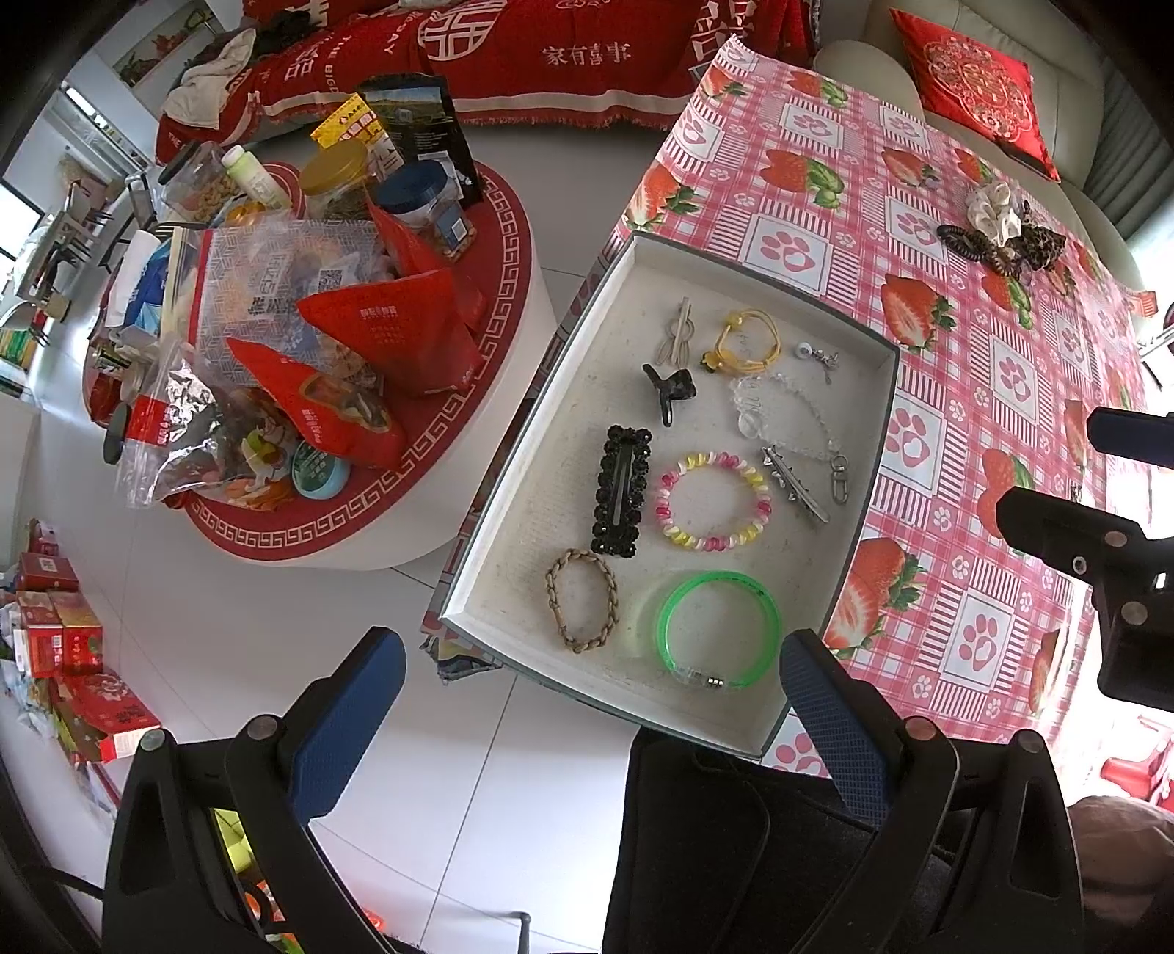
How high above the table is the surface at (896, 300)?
about 0.0 inches
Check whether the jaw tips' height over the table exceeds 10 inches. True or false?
false
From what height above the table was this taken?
about 11.1 inches
